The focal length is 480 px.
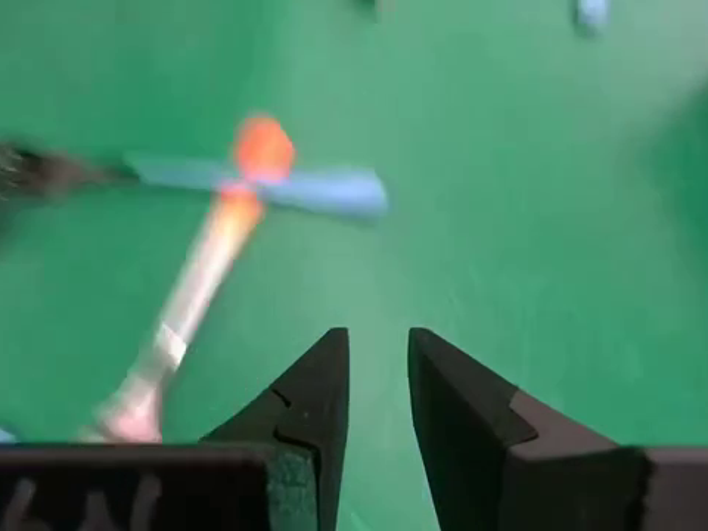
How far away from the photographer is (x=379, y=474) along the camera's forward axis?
19.2cm

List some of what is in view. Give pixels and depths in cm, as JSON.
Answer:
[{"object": "orange handle", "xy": [210, 252], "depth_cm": 21.2}]

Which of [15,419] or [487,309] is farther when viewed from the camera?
[487,309]

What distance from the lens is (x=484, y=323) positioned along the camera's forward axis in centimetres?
22.7

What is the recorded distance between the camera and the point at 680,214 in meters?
0.279

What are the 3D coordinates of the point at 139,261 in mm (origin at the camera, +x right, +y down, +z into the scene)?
(-94, -2, 205)

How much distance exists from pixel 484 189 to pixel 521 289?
5.7cm

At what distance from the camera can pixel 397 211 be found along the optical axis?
0.791 feet

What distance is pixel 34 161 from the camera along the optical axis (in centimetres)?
21.1

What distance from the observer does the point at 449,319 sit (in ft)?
0.737

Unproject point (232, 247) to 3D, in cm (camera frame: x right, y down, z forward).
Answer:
(-5.5, -0.8, 21.5)

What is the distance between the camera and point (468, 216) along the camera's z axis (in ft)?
0.817

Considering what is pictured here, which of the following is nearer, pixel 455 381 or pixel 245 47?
pixel 455 381

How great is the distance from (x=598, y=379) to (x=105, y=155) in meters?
0.256

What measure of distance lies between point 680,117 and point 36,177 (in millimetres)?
371

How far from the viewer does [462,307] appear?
0.228m

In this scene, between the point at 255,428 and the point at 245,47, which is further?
the point at 245,47

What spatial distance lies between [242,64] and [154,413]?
0.184 m
